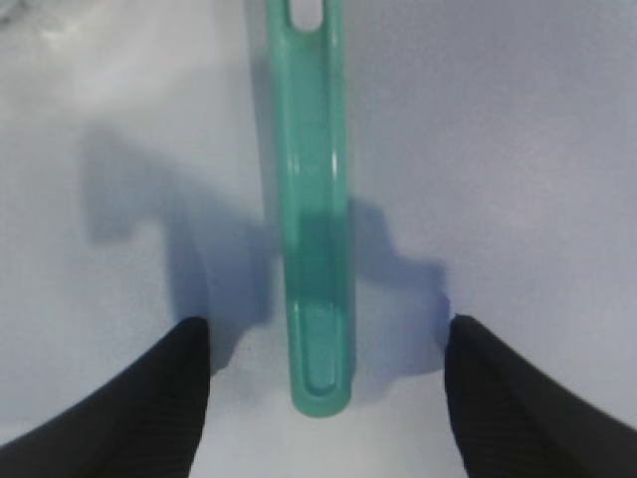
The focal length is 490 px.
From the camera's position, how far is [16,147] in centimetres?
10.7

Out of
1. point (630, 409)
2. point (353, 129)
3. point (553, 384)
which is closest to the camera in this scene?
point (553, 384)

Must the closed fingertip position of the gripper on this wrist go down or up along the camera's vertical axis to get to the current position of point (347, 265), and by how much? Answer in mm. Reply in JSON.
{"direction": "up", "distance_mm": 26}

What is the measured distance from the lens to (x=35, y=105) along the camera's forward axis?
0.105 meters

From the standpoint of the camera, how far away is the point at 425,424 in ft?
0.433

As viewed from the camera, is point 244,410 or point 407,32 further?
point 244,410

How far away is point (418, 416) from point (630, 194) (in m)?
0.077

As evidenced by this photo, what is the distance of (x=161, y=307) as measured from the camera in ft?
0.390

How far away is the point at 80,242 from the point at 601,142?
0.122m

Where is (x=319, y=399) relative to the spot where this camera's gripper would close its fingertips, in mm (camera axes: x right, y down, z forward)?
(-2, 8, 0)

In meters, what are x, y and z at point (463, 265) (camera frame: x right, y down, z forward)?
(0.035, 0.010, 0.120)

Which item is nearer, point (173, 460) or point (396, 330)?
point (173, 460)

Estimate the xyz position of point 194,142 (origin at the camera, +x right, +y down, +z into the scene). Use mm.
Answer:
(-28, -18, 109)

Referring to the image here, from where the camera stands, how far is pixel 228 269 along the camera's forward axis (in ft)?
0.385

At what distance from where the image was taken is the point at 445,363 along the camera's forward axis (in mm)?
119

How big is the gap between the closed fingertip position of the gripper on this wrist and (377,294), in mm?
21

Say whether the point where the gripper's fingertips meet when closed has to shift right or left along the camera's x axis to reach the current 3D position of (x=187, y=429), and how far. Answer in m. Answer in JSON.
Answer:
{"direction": "left", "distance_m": 0.030}

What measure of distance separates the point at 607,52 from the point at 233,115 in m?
0.083

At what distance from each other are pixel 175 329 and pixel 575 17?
111mm

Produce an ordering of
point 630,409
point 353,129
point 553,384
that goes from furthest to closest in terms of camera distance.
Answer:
1. point 630,409
2. point 353,129
3. point 553,384

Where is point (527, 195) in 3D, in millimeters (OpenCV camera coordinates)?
(49, -6, 116)

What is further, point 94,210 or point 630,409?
point 630,409

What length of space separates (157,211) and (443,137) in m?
0.067

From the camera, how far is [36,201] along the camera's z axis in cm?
11.1

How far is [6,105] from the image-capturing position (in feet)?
0.344

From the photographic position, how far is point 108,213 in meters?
0.112

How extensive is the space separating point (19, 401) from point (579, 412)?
12.6 centimetres
